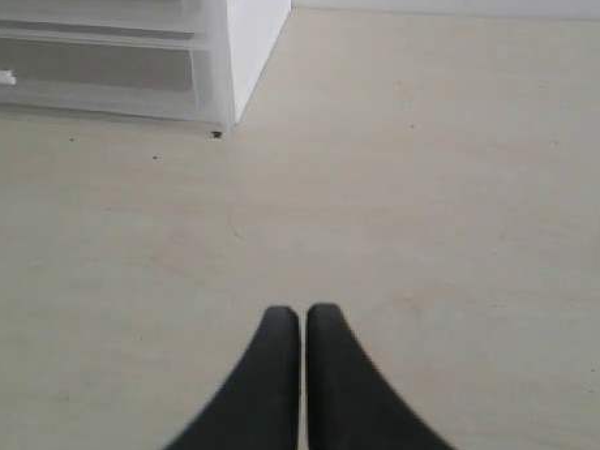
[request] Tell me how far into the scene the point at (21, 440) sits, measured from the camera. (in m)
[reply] 0.298
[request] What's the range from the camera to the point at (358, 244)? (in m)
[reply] 0.388
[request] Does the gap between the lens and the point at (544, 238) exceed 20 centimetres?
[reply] yes
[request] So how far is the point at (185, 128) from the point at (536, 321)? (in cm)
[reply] 28.7
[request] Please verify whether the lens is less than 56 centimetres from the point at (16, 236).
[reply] yes
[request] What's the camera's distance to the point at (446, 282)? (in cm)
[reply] 36.3
